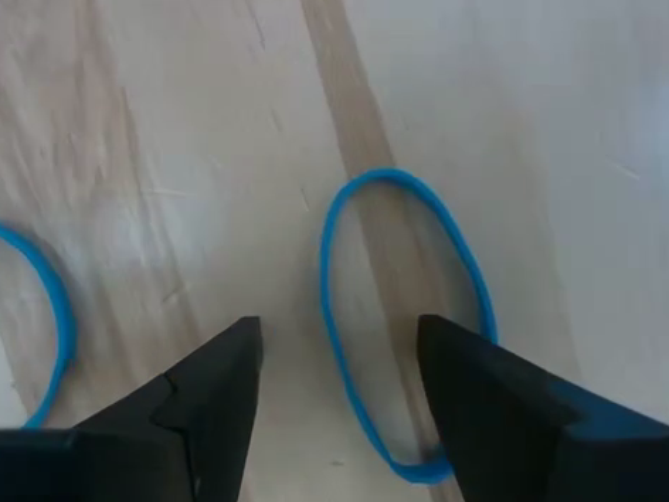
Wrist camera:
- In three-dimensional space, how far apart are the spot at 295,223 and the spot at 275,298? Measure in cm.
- 1.8 centimeters
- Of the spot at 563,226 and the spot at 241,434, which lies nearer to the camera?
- the spot at 241,434
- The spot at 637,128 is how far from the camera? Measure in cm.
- 11.1 centimeters
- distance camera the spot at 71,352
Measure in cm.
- 10.3 centimeters
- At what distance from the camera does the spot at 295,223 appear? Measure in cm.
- 10.5 centimeters
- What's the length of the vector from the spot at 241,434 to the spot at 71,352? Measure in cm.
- 4.9 centimeters
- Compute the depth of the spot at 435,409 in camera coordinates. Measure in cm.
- 9.6 centimeters
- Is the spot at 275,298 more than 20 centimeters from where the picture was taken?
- no
